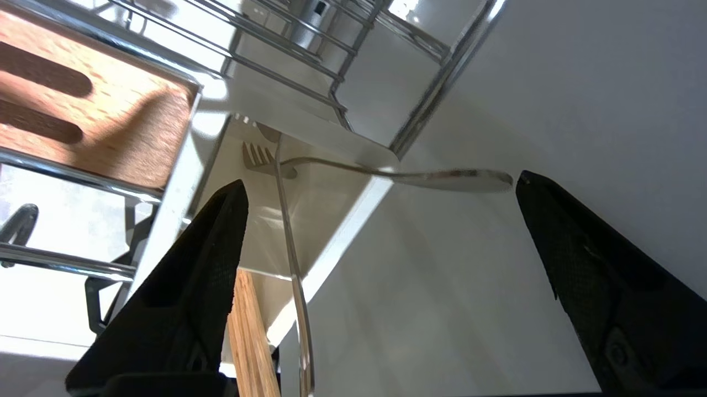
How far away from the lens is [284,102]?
126 mm

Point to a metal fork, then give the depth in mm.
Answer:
(387, 174), 152 mm

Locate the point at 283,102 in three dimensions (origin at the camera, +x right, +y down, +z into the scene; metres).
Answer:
(-0.024, -0.035, 0.126)

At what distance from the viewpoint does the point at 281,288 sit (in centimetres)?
18.9

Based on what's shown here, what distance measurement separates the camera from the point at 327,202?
0.563ft

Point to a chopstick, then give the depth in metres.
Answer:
(248, 336), 0.194 metres

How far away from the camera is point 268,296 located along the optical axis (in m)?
0.195

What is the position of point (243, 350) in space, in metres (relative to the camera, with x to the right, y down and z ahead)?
(-0.058, 0.080, 0.192)

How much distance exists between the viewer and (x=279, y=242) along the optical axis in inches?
7.19

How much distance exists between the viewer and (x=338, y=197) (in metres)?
0.166

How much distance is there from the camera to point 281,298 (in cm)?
19.0

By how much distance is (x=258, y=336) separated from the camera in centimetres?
18.9
